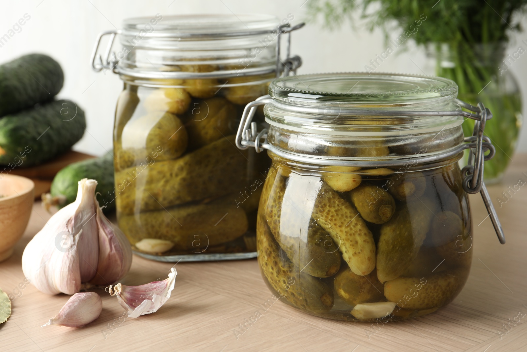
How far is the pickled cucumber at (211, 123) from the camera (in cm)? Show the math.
Endpoints: (211, 98), (211, 142)
True size ≈ 2.3 cm
Apparent size = 142 − 98 = 44 px
Focal length ≈ 1180 px
Depth = focal length × true size ÷ apparent size = 1180 × 2.3 ÷ 44 = 61.7 cm
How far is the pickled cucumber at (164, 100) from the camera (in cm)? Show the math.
Endpoints: (144, 99), (190, 101)
True size ≈ 2.4 cm
Apparent size = √((190 − 144)² + (101 − 99)²) = 46 px
Depth = focal length × true size ÷ apparent size = 1180 × 2.4 ÷ 46 = 61.6 cm
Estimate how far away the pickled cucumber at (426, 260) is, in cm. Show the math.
Endpoints: (402, 273), (443, 260)
True size ≈ 2.0 cm
Apparent size = √((443 − 402)² + (273 − 260)²) = 43 px
Depth = focal length × true size ÷ apparent size = 1180 × 2.0 ÷ 43 = 54.9 cm
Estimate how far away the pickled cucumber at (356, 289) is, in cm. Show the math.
Endpoints: (333, 286), (383, 286)
True size ≈ 2.3 cm
Apparent size = 383 − 333 = 50 px
Depth = focal length × true size ÷ apparent size = 1180 × 2.3 ÷ 50 = 54.3 cm
